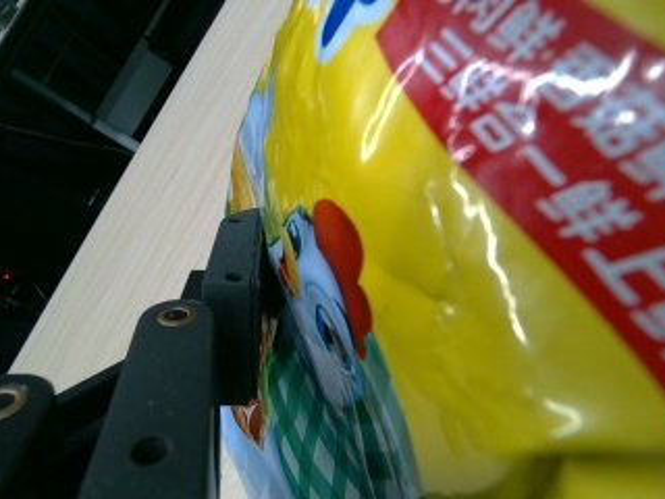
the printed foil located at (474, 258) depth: 5.1 cm
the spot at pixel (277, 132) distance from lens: 8.5 cm
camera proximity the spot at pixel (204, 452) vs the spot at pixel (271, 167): the spot at pixel (204, 452)
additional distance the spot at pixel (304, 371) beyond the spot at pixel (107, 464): 4.1 cm
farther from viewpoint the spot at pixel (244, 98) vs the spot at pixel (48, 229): the spot at pixel (48, 229)
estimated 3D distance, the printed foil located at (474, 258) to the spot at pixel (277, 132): 4.9 cm
